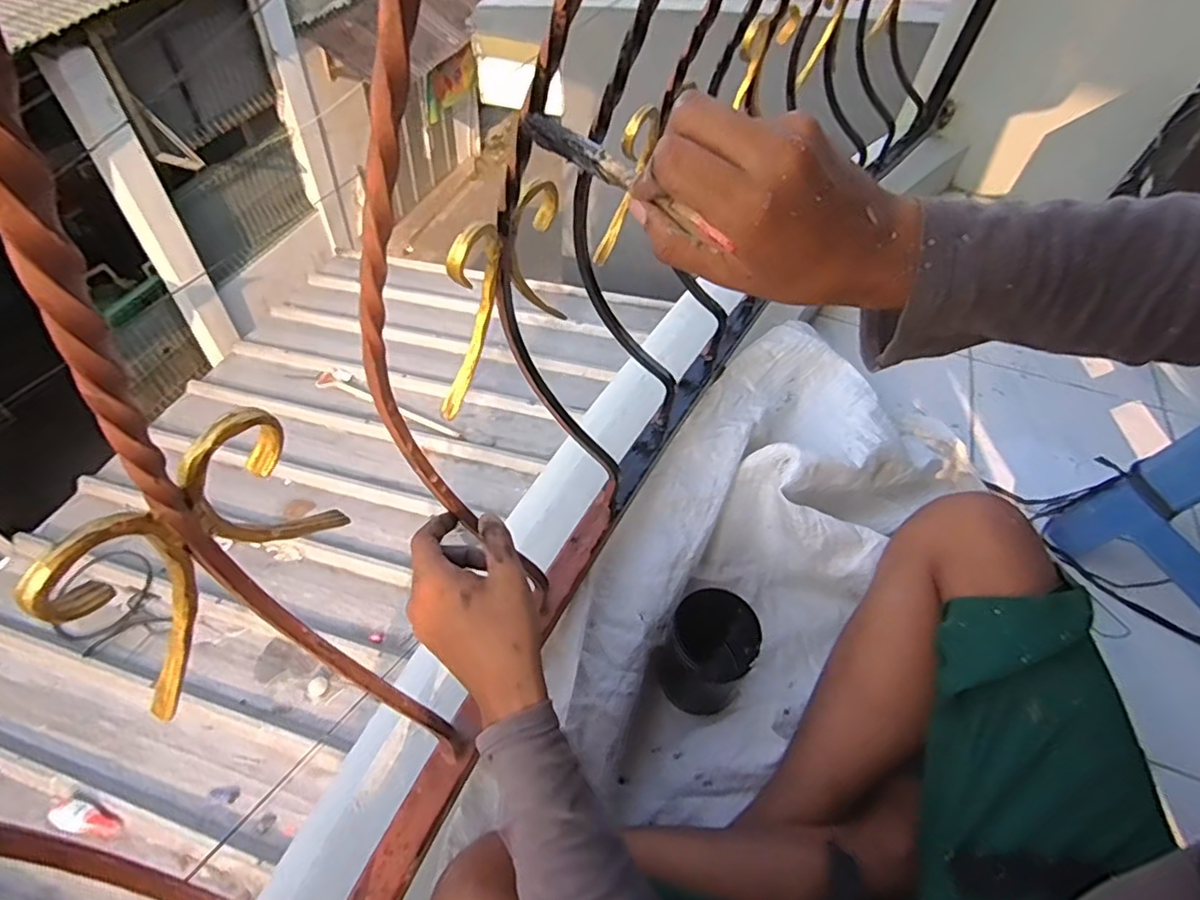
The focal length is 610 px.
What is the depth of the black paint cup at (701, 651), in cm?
61.7
